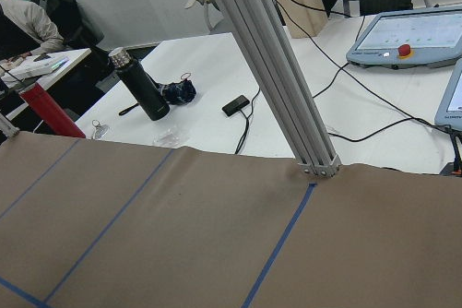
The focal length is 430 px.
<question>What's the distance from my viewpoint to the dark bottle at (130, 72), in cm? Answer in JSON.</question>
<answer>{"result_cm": 120.9}</answer>
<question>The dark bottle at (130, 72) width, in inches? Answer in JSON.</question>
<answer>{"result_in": 2.6}</answer>
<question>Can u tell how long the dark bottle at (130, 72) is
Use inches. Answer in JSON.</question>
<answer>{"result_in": 9.2}</answer>
